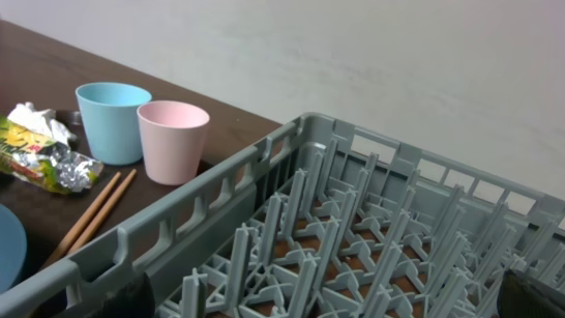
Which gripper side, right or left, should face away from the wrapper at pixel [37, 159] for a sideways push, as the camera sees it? right
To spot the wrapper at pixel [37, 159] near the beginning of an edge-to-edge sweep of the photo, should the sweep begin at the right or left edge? left
